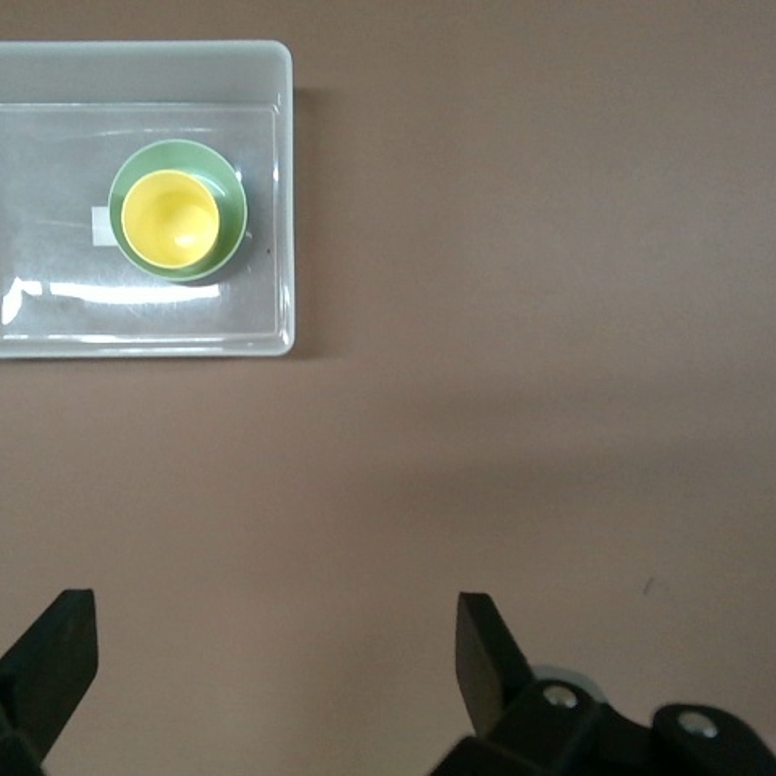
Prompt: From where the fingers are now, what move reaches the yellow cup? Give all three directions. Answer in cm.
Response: It needs 11.3 cm left, 17.8 cm up and 37.5 cm forward.

